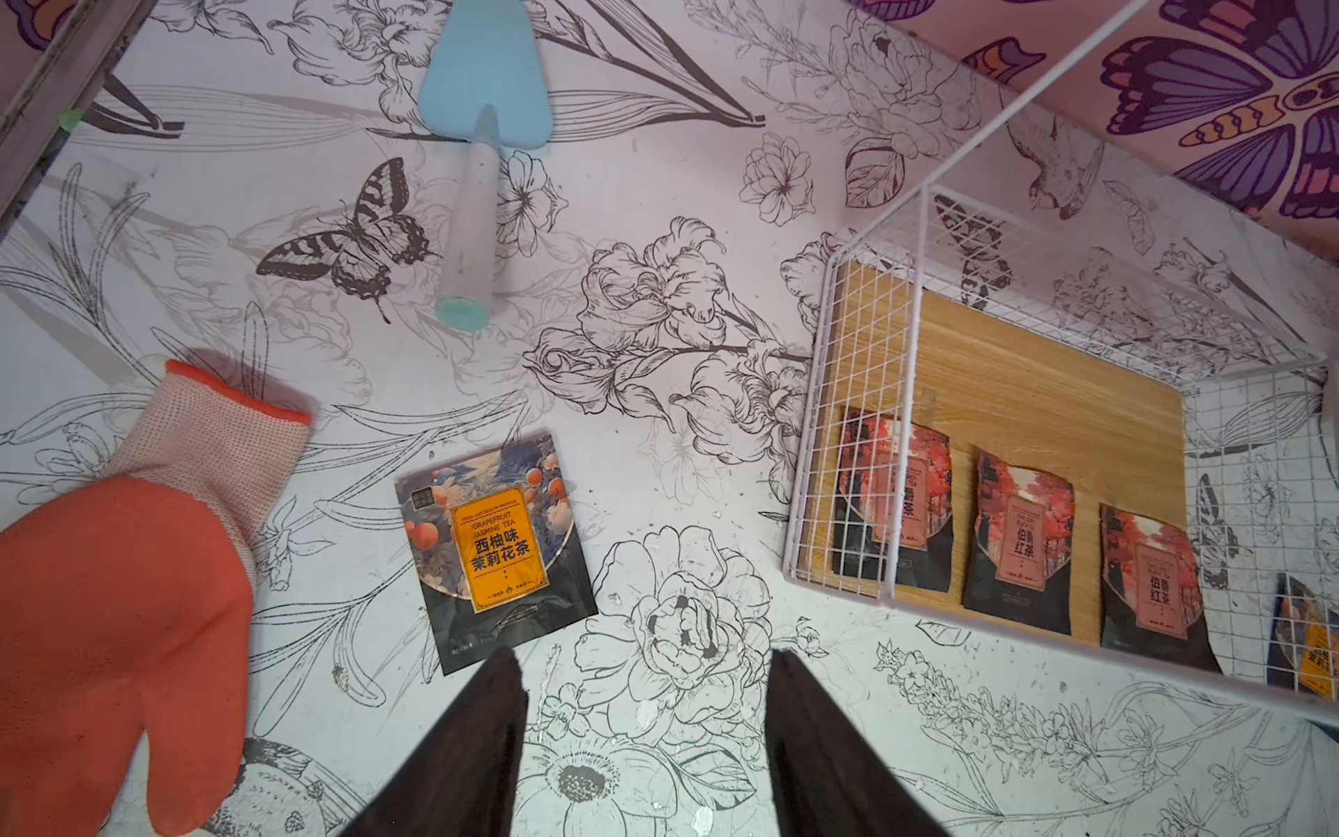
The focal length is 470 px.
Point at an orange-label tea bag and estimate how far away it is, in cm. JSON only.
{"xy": [499, 551], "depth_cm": 23.4}
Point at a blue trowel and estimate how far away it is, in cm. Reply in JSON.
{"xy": [478, 144], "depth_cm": 26.0}
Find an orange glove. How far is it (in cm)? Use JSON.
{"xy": [122, 602], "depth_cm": 19.6}
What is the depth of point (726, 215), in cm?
30.4
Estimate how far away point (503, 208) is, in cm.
27.2
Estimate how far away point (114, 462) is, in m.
0.206
